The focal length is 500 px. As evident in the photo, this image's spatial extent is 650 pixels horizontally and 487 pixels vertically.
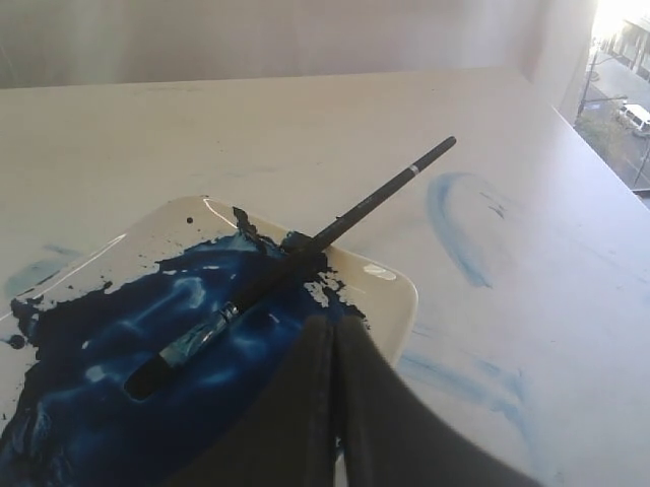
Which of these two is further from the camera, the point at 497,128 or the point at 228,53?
the point at 228,53

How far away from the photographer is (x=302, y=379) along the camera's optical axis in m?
0.088

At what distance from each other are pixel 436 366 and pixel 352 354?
223 millimetres

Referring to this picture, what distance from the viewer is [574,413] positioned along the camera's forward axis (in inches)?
10.78

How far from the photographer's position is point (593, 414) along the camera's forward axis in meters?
0.273

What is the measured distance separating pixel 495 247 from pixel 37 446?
32.7cm

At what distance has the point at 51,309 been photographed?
1.144ft

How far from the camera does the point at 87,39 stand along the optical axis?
0.751m

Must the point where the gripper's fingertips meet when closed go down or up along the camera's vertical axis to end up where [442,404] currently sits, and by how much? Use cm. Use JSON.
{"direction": "down", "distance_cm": 6.8}

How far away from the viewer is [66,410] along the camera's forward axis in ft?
0.938

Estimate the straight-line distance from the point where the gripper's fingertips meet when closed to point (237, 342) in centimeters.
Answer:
21.1

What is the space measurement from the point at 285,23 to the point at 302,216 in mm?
415

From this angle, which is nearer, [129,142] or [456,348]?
[456,348]

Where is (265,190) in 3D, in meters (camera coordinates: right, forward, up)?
(-0.055, 0.471, 0.030)

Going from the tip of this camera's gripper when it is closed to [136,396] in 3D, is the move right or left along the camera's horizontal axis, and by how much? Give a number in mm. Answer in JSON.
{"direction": "left", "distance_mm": 110}

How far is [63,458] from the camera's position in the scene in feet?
0.864

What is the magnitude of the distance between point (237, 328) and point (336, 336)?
0.235m

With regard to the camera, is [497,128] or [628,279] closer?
[628,279]

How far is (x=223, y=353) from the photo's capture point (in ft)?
1.025

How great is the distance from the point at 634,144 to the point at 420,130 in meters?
1.590

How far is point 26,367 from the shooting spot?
0.311 metres

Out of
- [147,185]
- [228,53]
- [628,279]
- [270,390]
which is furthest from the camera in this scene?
[228,53]

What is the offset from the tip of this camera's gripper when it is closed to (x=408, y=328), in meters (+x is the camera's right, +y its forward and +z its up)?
(0.051, 0.190, -0.032)

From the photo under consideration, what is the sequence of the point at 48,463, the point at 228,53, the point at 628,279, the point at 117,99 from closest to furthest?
1. the point at 48,463
2. the point at 628,279
3. the point at 117,99
4. the point at 228,53

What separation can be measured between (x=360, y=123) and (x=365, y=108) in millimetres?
44

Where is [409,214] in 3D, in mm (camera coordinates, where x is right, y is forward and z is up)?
(74, 431, 6)

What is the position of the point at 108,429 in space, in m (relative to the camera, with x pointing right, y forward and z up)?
(-0.118, 0.276, -0.113)
